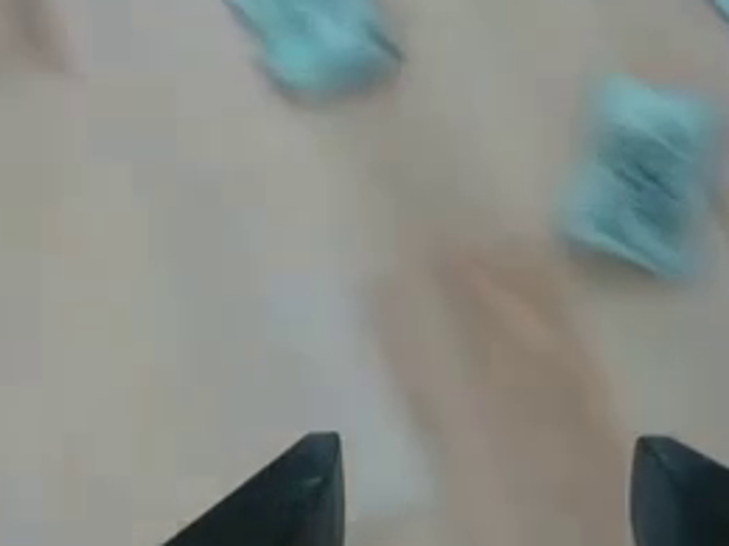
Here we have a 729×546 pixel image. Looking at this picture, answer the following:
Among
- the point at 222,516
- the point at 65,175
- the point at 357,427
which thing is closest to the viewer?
the point at 222,516

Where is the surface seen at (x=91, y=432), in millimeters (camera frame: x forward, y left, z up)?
(184, 55, -32)

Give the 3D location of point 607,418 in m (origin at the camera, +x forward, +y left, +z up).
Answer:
(0.186, -0.051, -0.030)

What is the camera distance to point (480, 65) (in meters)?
0.227

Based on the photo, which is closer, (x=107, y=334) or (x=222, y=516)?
(x=222, y=516)

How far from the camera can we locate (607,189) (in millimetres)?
205

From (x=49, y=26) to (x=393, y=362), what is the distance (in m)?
0.122

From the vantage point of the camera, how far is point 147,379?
0.189m

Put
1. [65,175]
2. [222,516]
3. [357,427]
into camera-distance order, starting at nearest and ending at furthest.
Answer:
[222,516] < [357,427] < [65,175]

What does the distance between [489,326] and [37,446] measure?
0.096 meters

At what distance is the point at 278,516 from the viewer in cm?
8.1

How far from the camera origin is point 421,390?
0.189 m

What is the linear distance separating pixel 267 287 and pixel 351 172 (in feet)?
0.114

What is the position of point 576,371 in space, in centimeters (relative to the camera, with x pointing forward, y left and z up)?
(19.1, -4.5, -2.1)

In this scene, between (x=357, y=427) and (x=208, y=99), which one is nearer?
(x=357, y=427)

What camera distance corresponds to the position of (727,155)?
0.709ft

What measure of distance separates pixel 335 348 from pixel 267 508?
0.359ft

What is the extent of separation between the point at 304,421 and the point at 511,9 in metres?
0.121

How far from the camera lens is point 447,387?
189 mm

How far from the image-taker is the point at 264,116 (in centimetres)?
21.9

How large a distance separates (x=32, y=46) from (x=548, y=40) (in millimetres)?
127

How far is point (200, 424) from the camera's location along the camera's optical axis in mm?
185
